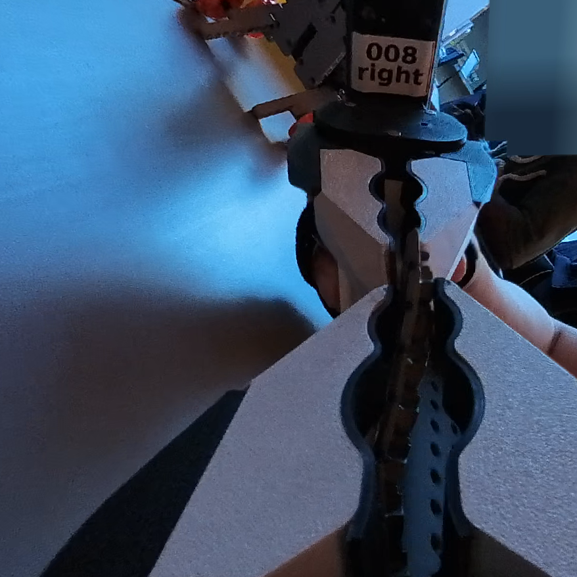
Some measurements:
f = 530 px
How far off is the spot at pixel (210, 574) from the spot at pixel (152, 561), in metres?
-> 0.008 m
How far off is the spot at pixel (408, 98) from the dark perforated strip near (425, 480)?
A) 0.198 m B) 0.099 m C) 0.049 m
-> A
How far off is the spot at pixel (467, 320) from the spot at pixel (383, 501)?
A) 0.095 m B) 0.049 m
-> B
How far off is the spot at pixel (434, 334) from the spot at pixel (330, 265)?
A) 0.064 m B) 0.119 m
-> B
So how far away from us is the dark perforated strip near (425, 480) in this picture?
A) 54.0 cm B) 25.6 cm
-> B
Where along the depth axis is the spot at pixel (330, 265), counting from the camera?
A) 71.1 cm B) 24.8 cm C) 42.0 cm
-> B
